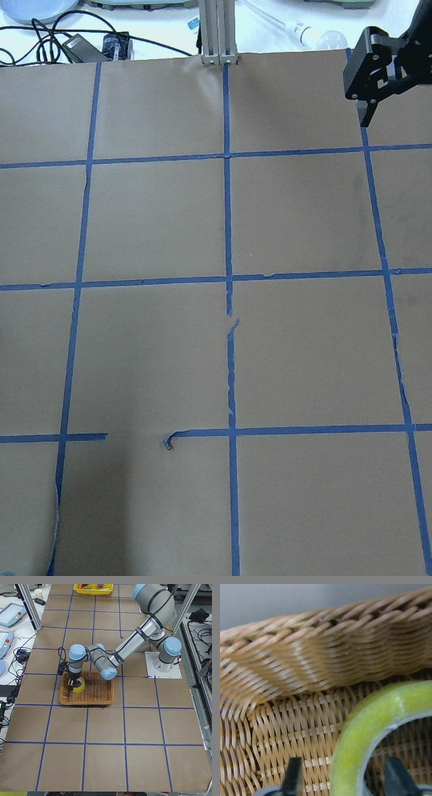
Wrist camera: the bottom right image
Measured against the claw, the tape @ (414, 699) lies right.
